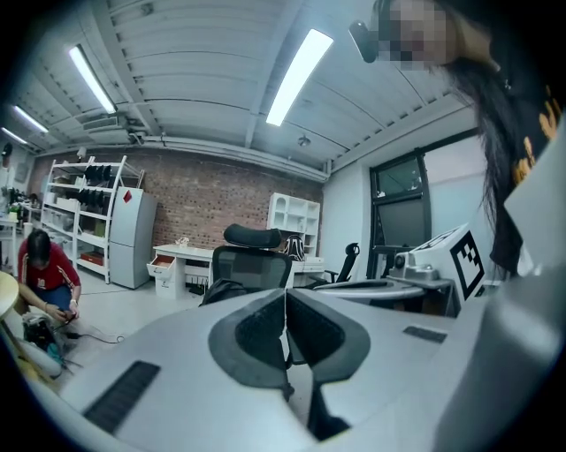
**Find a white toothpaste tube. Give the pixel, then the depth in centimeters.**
Not in the image

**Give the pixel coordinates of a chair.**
x=251, y=261

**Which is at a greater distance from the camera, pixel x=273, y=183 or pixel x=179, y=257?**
pixel x=273, y=183

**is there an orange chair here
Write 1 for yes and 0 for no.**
0

